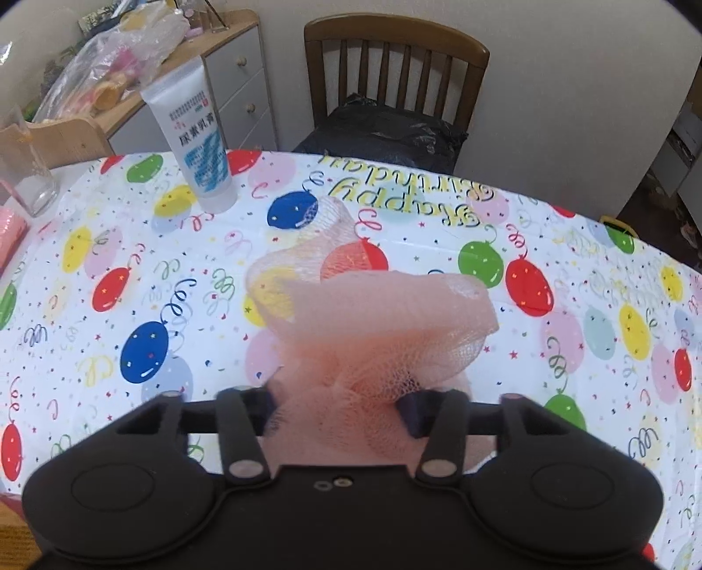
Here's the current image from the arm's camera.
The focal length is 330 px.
<question>What distance is the white cream tube located at (197, 136) from the camera at (cm)?</question>
<answer>About 18.0 centimeters.</answer>
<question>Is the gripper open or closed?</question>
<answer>It is open.</answer>
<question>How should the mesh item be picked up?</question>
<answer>Pinch the bunched middle gently.</answer>
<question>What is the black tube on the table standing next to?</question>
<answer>The tube on the table is white, not black, and it stands near the table's back edge.</answer>
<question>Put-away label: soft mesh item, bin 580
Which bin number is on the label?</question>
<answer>The label says bin 580.</answer>
